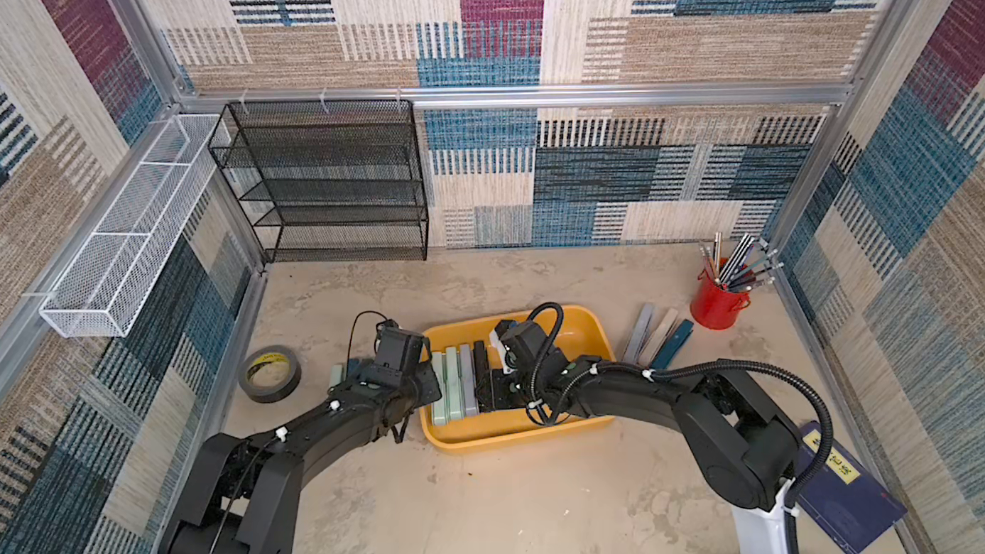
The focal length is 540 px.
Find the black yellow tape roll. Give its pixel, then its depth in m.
(268, 376), 1.030 m
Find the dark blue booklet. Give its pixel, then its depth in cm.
(853, 501), 86.3 cm
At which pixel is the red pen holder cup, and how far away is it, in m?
(713, 306), 1.051 m
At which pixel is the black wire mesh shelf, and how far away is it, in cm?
(312, 180), 111.9 cm
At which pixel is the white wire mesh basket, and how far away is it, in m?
(104, 288), 0.717 m
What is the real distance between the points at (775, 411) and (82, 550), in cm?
90.2
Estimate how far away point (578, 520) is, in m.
0.86
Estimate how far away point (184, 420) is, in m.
0.98
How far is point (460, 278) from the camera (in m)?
1.18
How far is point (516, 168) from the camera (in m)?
1.11
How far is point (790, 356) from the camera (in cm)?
105.6
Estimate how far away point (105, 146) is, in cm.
79.2
